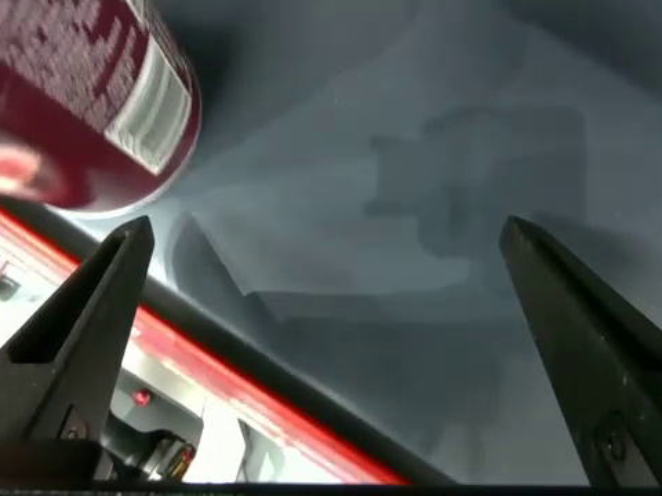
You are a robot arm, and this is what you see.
Which of point column 199, row 341 and point column 567, row 306 is the camera farther from?
(A) point column 199, row 341
(B) point column 567, row 306
Answer:
A
which is deeper point column 375, row 433 or point column 624, row 460
(A) point column 375, row 433
(B) point column 624, row 460
Answer:
A
How far into the scene is point column 436, row 320, counting from the camera?
(A) 67.0 centimeters
(B) 14.5 centimeters
(C) 24.2 centimeters
(D) 40.2 centimeters
Answer:
B
Determine the distance from point column 436, row 320 to point column 317, row 126.
(A) 7.3 centimeters
(B) 4.0 centimeters
Answer:
A
What is the distance between point column 624, row 460 and point column 570, row 161, measured point to point?
(A) 14.6 centimeters
(B) 9.8 centimeters
Answer:
B
How far from point column 375, row 433 is point column 199, row 341?
(A) 11.6 centimeters
(B) 3.7 centimeters
(C) 6.6 centimeters
Answer:
C
From this vantage point, how far off is point column 570, row 161?
(A) 15.1 centimeters
(B) 7.9 centimeters
Answer:
A
Report the depth value at point column 317, row 126.
(A) 14.7 centimeters
(B) 10.0 centimeters
(C) 21.7 centimeters
Answer:
A
